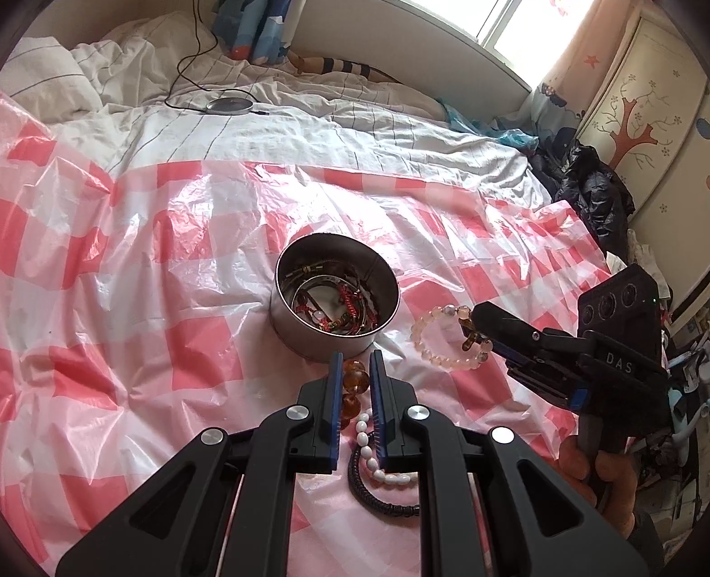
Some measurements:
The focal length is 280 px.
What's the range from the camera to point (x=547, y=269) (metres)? ~0.444 m
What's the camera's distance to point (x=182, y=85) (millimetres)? ~431 mm
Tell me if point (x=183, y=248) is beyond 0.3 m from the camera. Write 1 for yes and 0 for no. 0
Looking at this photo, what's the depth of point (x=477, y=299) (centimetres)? ~32.0 cm
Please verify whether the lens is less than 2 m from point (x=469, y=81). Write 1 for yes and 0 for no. 1
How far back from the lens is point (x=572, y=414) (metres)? ~0.241 m
